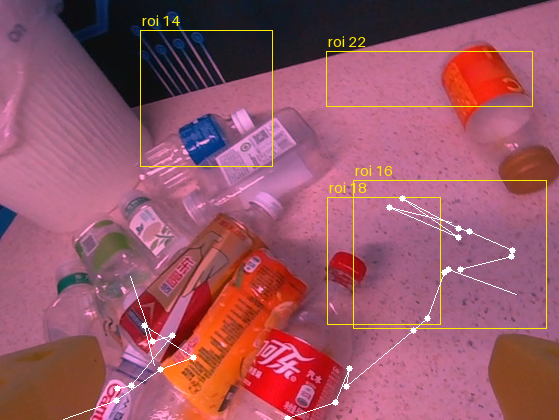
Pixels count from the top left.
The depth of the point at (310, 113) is 51 centimeters.
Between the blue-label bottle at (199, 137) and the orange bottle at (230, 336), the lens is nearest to the orange bottle.
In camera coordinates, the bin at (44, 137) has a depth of 46 centimeters.
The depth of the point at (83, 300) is 41 centimeters.
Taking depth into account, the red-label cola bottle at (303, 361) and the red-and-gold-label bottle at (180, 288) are 13 centimeters apart.
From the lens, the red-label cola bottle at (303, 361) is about 26 centimeters away.
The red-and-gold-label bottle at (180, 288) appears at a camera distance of 34 centimeters.
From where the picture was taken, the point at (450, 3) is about 48 centimeters away.
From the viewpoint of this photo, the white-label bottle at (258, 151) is 43 centimeters away.
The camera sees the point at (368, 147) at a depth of 43 centimeters.
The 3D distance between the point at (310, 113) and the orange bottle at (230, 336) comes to 32 centimeters.
